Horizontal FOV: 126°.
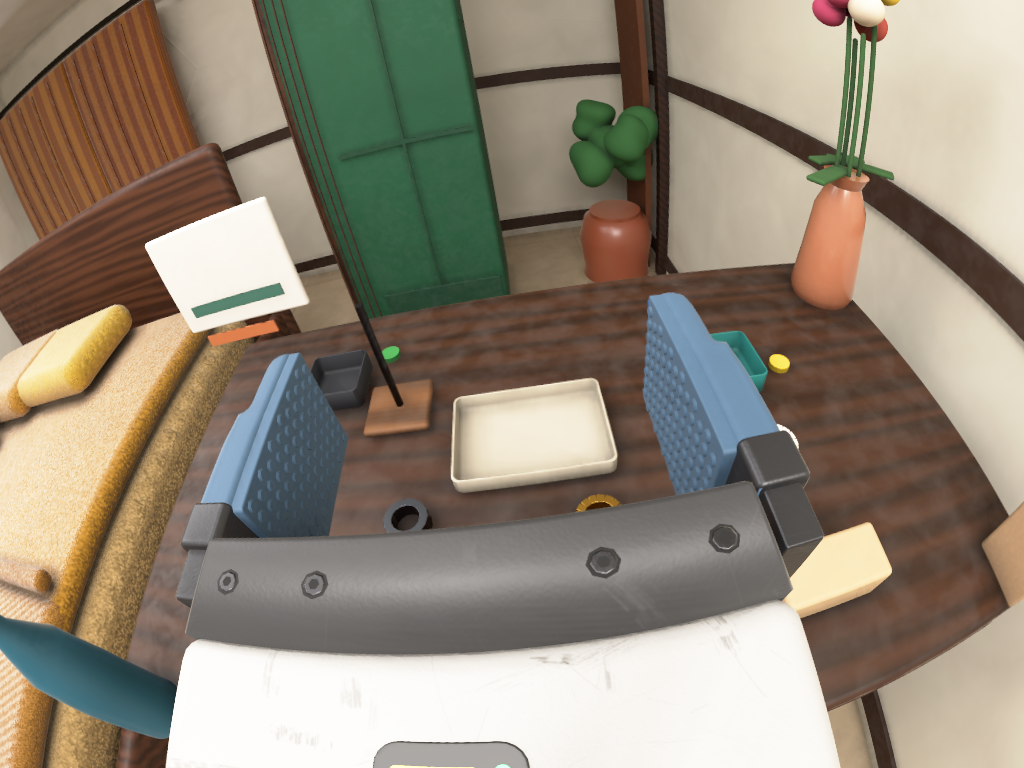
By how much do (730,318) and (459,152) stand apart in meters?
1.370

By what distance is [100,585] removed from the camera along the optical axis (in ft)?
2.419

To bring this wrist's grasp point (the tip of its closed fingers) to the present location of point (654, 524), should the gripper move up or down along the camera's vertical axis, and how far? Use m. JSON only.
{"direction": "down", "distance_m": 0.023}

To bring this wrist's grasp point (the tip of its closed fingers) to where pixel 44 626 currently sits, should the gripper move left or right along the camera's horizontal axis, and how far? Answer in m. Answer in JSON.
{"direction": "left", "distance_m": 0.401}

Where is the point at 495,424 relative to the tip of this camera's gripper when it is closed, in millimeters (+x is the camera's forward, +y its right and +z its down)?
(437, -11, 52)

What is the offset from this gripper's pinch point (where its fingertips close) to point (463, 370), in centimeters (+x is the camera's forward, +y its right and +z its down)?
(52.2, -5.9, -1.6)

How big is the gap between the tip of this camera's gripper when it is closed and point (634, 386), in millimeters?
482

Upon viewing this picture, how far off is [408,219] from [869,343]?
1.701 metres

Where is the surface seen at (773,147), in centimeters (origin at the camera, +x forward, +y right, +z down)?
(105.3, 73.7, -66.6)

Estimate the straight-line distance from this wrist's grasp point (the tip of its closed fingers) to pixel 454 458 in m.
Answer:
0.395

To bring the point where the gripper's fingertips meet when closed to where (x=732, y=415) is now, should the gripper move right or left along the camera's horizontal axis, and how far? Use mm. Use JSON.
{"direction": "right", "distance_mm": 51}

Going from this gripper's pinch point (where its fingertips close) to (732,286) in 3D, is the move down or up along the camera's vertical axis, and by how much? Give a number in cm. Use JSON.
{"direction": "up", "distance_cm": 16.1}

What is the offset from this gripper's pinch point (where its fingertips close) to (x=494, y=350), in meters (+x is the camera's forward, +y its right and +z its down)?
(0.544, -0.016, -0.046)

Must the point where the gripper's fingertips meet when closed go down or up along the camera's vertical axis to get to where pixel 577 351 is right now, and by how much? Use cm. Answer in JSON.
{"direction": "up", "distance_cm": 4.3}

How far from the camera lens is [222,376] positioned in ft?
4.557

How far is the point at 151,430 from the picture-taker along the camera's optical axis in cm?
107.3

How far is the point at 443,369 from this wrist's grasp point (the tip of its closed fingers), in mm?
538

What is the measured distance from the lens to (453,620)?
0.057 m

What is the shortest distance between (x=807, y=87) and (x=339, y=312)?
8.105 ft

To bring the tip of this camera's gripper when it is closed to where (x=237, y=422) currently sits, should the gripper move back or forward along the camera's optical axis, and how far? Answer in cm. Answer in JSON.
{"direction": "back", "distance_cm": 2.9}
